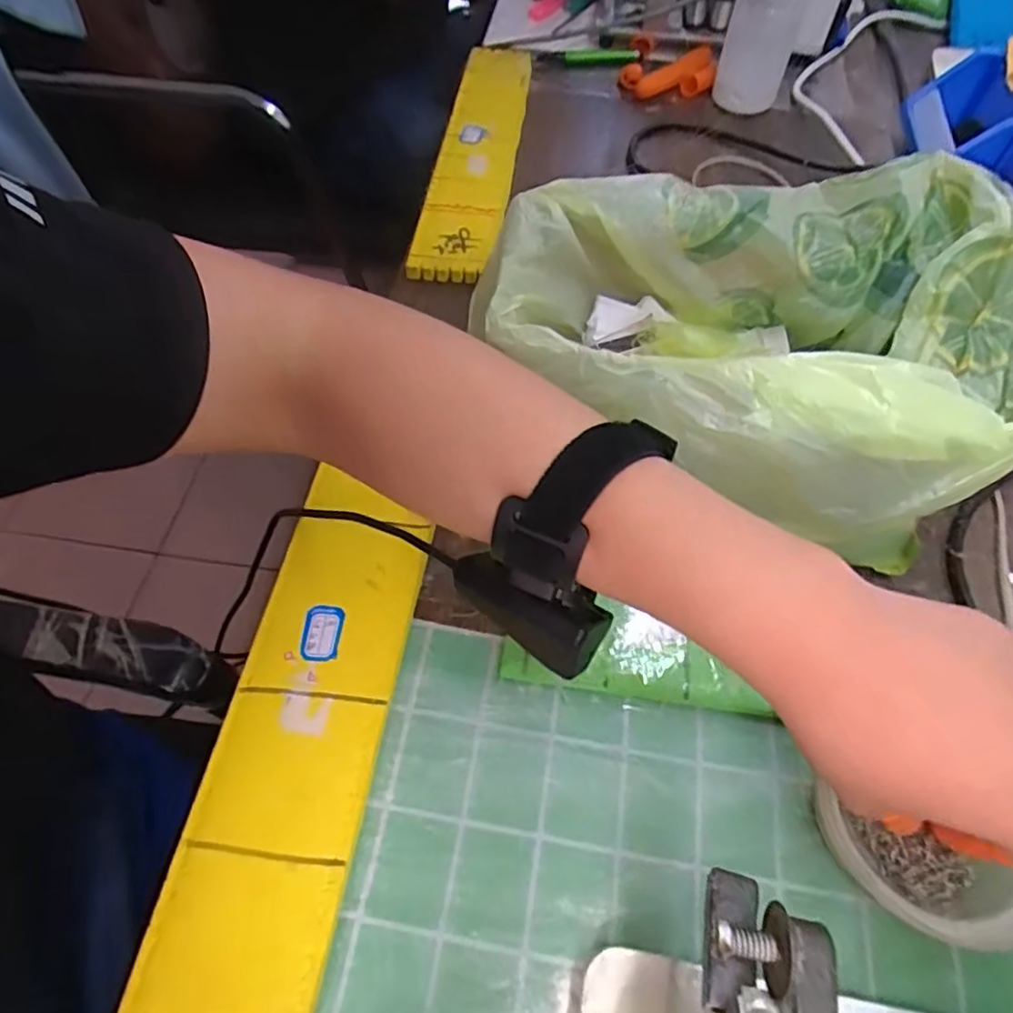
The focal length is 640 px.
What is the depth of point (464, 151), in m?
0.582
